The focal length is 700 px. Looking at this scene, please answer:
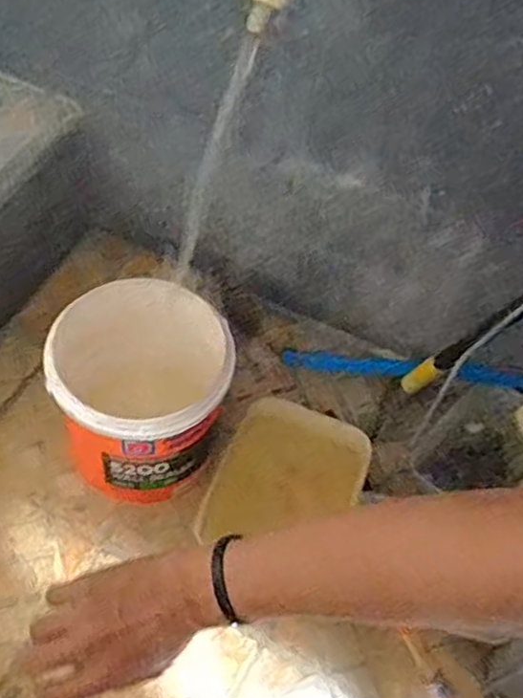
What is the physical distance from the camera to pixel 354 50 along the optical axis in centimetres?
71.0

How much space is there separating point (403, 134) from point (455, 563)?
508mm

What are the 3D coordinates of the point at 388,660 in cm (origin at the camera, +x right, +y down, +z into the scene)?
(12.0, 30.8, 71.0)

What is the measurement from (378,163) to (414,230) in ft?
0.284

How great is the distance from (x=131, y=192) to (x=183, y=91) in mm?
177

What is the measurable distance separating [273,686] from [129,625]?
257 mm

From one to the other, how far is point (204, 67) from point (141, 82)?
0.087 m

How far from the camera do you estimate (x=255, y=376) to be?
0.882 metres

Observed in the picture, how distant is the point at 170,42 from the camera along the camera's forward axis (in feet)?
2.494

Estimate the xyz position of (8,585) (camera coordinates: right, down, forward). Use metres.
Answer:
(-0.271, 0.254, 0.705)

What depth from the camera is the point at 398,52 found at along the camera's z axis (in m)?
0.694

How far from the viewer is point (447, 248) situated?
814 millimetres

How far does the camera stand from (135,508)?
0.789 metres

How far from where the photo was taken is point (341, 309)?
93.1cm

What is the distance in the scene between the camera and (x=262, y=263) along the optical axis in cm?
92.8

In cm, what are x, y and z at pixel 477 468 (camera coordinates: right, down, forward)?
(23.5, 13.8, 84.2)

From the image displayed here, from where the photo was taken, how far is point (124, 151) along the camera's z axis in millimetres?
902
